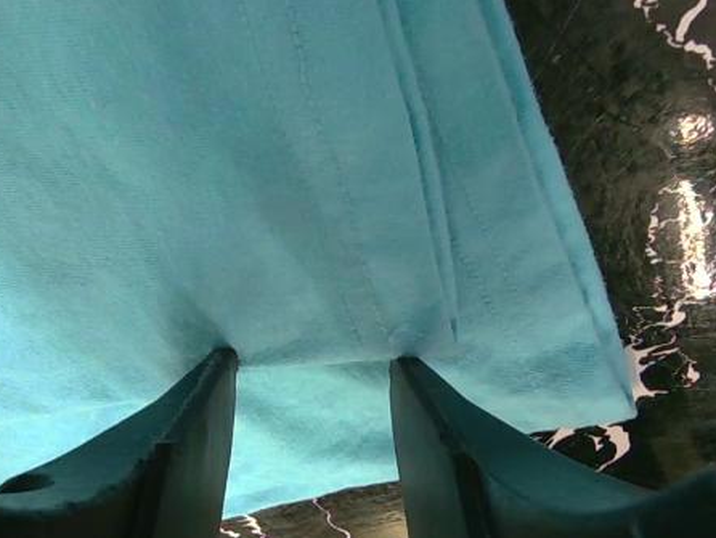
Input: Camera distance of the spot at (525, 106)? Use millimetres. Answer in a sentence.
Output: The camera sees the spot at (525, 106) at a depth of 107 millimetres.
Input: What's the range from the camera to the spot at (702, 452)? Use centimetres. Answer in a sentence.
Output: The estimated depth of the spot at (702, 452) from the camera is 20.4 centimetres.
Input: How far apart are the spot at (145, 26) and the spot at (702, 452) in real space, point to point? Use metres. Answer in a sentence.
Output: From the spot at (145, 26) to the spot at (702, 452) it is 0.204 metres.
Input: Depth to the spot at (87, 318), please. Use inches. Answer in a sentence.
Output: Relative to the camera, the spot at (87, 318) sits at a depth of 5.1 inches.
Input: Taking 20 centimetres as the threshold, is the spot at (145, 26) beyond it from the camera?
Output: No
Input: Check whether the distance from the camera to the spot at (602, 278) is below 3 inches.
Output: No
